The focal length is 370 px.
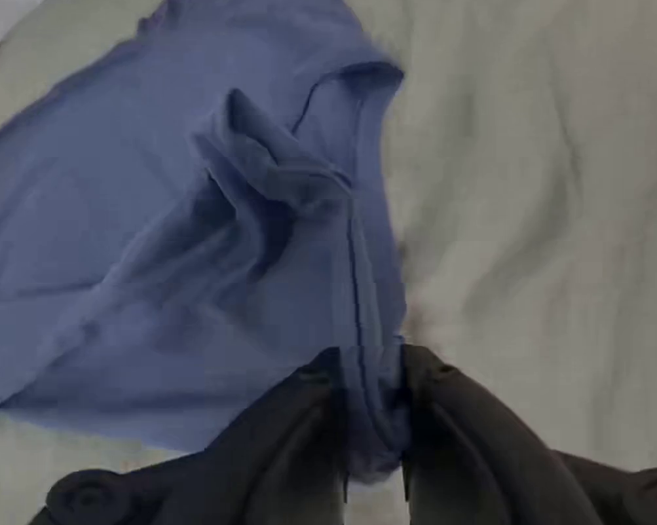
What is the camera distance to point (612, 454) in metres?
0.125

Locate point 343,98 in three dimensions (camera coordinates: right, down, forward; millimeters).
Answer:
(8, -102, 217)

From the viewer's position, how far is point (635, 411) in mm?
127

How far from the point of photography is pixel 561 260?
15.7 centimetres

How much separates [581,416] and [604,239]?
3.46 inches

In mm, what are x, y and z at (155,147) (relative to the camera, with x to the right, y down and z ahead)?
(-131, -80, 251)

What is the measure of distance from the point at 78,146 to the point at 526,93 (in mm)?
370

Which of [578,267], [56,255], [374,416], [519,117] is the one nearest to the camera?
[374,416]

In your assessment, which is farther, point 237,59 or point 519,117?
point 237,59

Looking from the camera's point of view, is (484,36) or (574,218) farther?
(484,36)

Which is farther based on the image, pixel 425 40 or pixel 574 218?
pixel 425 40

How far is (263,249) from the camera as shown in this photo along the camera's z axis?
195mm

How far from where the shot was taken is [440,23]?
0.217m

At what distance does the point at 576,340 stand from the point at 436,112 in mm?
147

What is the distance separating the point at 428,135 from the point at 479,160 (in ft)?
0.108

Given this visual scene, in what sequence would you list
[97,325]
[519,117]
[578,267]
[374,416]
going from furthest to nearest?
[97,325], [519,117], [578,267], [374,416]

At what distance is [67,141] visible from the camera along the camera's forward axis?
0.984ft

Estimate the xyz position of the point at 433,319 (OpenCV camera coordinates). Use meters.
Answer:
(0.049, 0.028, 0.170)

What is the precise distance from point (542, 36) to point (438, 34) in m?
0.075

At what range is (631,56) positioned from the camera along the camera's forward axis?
168 millimetres

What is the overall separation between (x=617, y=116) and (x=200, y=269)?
26.2 cm

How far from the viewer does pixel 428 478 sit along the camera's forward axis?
0.080m

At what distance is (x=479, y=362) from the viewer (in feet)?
0.518
